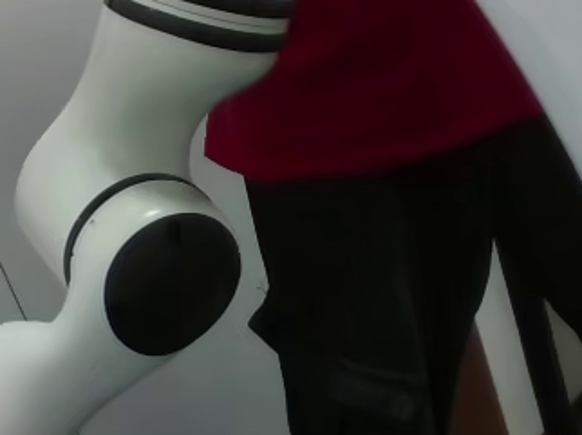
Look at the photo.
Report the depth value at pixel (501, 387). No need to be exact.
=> 184 cm
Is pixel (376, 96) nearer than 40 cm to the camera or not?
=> No
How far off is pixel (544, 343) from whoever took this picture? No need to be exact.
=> 133 cm
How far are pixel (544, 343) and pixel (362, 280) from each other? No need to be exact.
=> 40 cm
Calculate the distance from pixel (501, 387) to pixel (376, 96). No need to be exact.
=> 103 cm
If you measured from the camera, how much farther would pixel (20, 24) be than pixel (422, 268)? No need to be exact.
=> 32 cm
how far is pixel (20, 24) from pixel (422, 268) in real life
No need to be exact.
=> 63 cm
